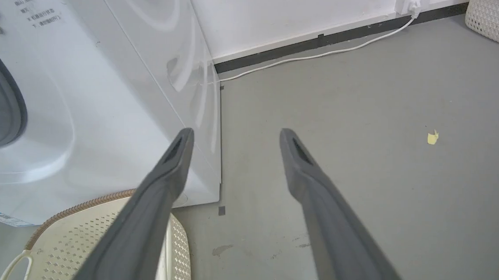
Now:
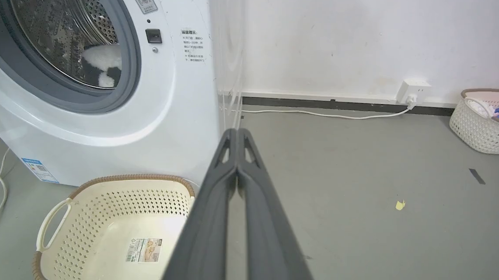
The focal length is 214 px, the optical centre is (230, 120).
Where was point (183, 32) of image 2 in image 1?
out of view
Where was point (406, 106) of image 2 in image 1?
[409, 16]
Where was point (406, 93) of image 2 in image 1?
[407, 0]
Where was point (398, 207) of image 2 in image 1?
[430, 141]
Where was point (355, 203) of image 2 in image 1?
[376, 152]
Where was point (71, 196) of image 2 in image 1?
[27, 247]
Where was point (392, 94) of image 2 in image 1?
[389, 7]
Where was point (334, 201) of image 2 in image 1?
[349, 157]
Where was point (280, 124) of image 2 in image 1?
[266, 82]
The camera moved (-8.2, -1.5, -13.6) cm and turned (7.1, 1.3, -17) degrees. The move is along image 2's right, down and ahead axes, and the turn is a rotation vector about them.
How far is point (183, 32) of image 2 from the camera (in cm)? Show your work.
Same point in image 1: out of view, so can't triangulate
Depth ≈ 30.4 cm
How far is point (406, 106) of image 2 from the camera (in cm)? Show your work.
Same point in image 1: (409, 16)
Lens distortion: too large to triangulate
Depth ≈ 88.1 cm
